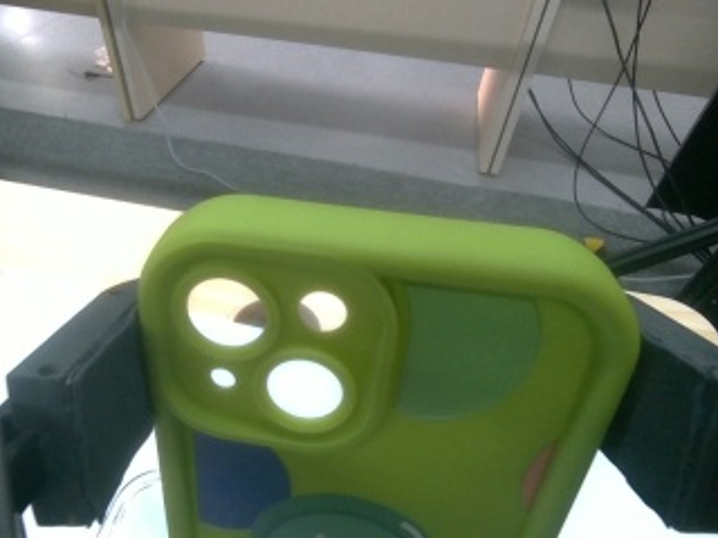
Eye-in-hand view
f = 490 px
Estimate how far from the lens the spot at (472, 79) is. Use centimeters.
208.3 centimeters.

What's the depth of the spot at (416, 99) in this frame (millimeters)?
1907 millimeters.

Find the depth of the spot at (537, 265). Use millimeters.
72 millimeters.

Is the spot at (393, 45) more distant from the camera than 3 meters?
No.

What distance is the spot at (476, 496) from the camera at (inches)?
3.4 inches.

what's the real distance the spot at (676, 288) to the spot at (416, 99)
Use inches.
43.3 inches.

